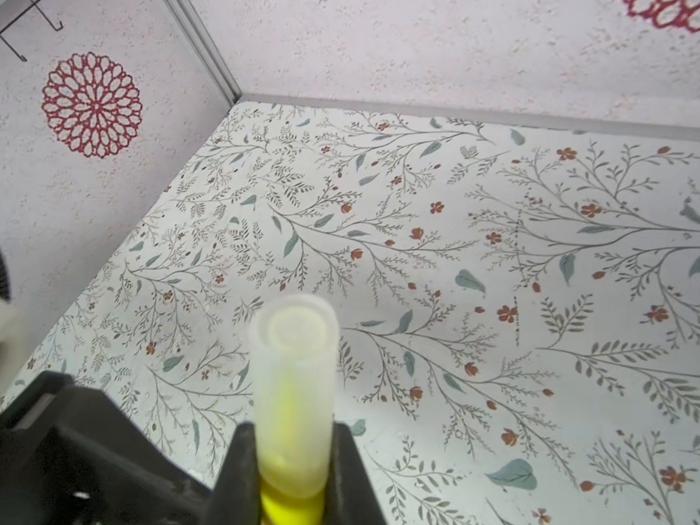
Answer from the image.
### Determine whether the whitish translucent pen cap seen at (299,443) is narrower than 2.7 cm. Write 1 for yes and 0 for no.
1

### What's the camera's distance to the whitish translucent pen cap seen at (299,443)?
Maybe 7.0 cm.

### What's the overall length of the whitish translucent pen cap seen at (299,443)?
About 3.6 cm, I think.

